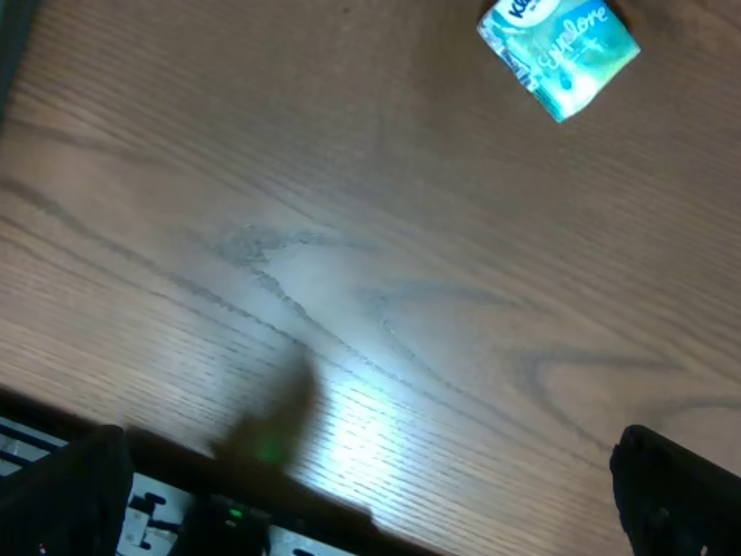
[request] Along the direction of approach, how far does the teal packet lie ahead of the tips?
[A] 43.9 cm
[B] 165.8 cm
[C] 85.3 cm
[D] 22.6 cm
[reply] D
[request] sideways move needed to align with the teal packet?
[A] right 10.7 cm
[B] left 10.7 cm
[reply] A
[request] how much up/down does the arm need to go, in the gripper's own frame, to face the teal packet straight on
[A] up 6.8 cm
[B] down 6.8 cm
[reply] A
